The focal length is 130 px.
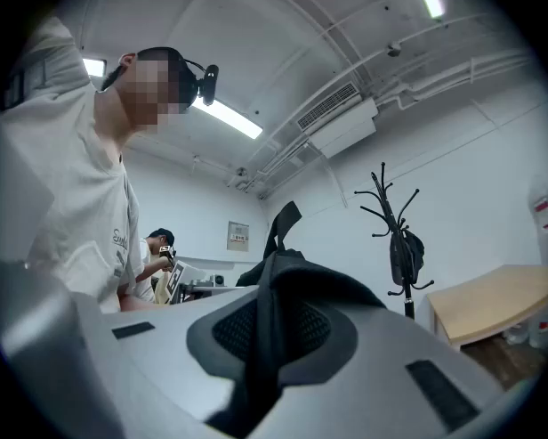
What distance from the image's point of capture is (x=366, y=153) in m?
1.661

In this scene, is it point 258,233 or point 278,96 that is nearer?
point 278,96

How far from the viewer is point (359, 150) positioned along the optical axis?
175.0cm

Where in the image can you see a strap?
[265,351]

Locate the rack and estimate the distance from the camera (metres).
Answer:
(387, 210), 0.628 metres

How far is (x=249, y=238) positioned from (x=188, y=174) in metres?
1.710

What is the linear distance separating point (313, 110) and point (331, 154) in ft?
2.431

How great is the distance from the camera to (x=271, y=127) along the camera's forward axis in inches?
78.67

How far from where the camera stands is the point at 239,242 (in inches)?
99.32

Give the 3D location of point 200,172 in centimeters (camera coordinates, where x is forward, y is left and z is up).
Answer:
(237.5, 143.6, 91.8)

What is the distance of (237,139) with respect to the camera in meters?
2.027

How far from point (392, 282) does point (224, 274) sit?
7.980 feet

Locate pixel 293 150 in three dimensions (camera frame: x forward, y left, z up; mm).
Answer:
(2131, -321, 1170)

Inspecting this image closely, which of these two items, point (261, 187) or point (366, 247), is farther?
point (261, 187)

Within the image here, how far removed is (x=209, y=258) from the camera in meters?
2.040

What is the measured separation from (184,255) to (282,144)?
2.425 metres

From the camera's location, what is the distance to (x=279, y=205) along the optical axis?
2886 millimetres

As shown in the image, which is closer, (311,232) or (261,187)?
(311,232)

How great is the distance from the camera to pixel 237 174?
2180mm
